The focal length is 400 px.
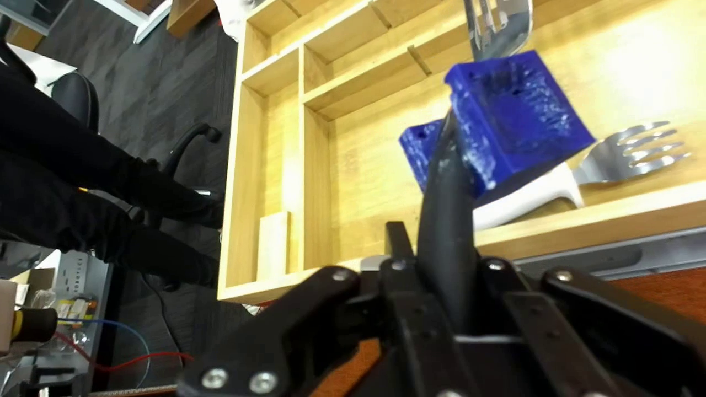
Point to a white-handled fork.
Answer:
(524, 199)

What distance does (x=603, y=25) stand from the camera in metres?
0.246

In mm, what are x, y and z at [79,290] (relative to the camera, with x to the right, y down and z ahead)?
(-1181, 390, 1750)

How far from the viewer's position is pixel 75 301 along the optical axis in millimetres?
1670

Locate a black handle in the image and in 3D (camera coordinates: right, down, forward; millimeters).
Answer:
(448, 220), at (33, 7, 138)

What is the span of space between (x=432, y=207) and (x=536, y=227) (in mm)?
77

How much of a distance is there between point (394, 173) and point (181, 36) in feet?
7.198

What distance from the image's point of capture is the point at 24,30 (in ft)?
12.030

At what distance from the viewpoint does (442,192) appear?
0.144 metres

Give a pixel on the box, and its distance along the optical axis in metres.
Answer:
[358,166], 0.307 metres

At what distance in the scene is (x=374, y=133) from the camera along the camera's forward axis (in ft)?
1.019

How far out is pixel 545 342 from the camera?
0.086m

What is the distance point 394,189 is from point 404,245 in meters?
0.140

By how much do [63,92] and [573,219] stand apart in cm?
129.3

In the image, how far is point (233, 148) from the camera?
1.183ft

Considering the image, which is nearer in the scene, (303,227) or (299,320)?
(299,320)

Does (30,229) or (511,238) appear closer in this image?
(511,238)

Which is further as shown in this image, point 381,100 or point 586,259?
point 381,100

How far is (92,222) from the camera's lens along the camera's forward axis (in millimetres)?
843

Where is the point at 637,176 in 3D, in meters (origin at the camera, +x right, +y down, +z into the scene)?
(0.145, -0.013, 0.207)
